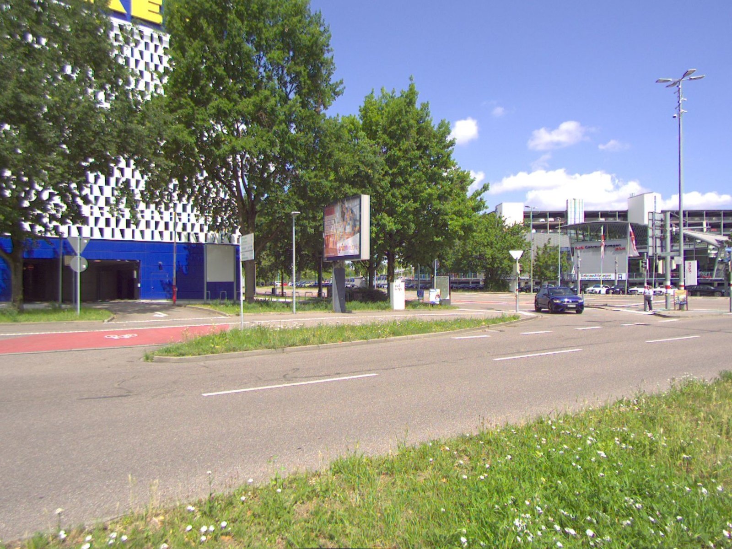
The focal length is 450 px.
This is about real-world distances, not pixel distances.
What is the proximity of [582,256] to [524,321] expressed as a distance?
7092 centimetres

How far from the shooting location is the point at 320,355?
9536mm

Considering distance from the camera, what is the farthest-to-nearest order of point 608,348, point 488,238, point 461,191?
1. point 488,238
2. point 461,191
3. point 608,348

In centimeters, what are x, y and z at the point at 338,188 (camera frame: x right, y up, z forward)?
(-160, 466, 2549)

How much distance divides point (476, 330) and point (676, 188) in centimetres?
2326

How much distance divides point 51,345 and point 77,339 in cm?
86

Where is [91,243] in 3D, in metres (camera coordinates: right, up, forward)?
(-20.53, 2.27, 32.54)

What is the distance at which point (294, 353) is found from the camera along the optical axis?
9.89 meters

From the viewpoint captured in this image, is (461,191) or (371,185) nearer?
(371,185)

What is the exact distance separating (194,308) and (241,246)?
35.9 feet

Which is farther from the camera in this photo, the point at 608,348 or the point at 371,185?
the point at 371,185

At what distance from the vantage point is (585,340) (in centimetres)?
1213

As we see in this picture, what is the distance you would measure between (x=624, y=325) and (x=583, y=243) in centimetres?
7209

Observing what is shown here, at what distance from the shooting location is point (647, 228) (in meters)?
31.4

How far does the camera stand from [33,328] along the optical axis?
1360 cm

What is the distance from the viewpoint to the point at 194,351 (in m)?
9.57

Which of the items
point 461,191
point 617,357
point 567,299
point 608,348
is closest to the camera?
point 617,357

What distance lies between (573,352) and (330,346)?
535 centimetres

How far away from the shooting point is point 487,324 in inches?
676

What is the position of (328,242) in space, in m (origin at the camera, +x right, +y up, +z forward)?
(-1.90, 1.56, 22.77)

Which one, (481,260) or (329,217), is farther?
(481,260)

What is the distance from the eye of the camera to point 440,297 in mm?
34438

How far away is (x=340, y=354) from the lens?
965cm
